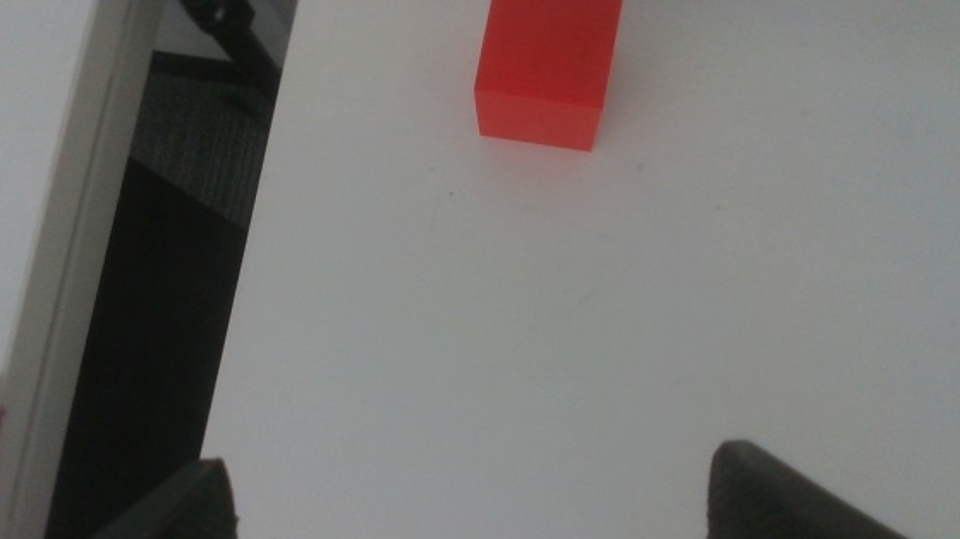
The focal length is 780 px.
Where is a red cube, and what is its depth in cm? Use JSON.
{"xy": [546, 54], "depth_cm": 29.3}
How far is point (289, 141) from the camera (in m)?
0.36
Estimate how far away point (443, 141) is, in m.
0.35
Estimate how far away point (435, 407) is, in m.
0.34
